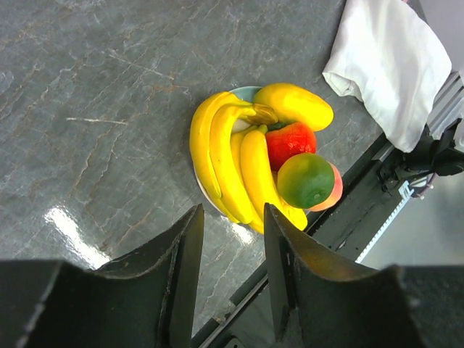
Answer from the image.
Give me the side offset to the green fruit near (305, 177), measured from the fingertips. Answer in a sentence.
To line the gripper up with the green fruit near (305, 177), it needs to move 8.6 centimeters right.
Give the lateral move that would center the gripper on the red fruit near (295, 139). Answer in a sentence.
Taken left-right from the claw, the red fruit near (295, 139) is located 8.2 centimeters right.
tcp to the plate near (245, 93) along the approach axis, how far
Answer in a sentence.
Along the tool axis, the plate near (245, 93) sits beyond the tool tip by 28.3 centimeters.
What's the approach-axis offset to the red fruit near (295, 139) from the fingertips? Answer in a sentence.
The gripper's remaining advance to be level with the red fruit near (295, 139) is 20.1 centimeters.
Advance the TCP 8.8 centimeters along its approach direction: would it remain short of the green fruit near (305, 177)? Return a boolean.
True
